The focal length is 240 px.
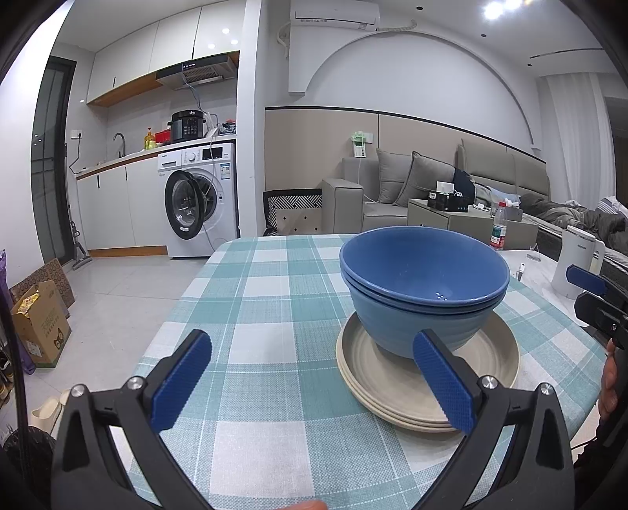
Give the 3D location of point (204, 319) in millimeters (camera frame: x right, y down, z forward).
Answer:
(-152, 82, 307)

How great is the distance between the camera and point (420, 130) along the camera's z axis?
193.4cm

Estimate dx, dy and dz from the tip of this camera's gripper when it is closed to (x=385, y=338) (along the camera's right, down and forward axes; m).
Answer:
(0.061, 0.030, 0.057)

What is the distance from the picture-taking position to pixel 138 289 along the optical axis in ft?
4.152

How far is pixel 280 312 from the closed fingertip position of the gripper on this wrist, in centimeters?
21.2

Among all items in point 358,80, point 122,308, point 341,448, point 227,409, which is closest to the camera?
point 341,448

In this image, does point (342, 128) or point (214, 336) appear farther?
point (342, 128)

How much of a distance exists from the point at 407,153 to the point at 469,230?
1.475 meters

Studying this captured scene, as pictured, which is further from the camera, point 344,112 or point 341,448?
point 344,112

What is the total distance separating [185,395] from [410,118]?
8.248 feet

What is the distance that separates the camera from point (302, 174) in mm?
2083

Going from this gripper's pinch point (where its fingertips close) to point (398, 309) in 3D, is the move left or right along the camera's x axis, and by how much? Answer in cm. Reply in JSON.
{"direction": "right", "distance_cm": 6.0}

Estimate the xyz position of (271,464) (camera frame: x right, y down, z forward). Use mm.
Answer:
(-31, 154, 131)

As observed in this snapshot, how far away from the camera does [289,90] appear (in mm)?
1736

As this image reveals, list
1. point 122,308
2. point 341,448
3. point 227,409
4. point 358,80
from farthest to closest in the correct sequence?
point 358,80
point 122,308
point 227,409
point 341,448

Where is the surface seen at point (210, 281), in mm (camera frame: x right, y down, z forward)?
(-190, 38, 419)

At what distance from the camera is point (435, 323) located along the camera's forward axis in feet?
0.494

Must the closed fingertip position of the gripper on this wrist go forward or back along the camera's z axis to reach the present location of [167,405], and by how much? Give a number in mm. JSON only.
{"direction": "back", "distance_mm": 70}

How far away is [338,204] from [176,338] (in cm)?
128.7

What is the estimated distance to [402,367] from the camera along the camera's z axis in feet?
0.716

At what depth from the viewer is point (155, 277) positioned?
1.423 m

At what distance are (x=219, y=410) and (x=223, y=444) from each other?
3.8 centimetres

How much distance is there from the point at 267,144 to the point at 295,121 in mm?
326

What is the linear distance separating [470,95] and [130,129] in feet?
12.364

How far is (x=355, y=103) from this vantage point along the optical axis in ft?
6.135

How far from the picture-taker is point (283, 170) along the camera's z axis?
2.063 m

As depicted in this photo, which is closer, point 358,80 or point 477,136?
point 358,80
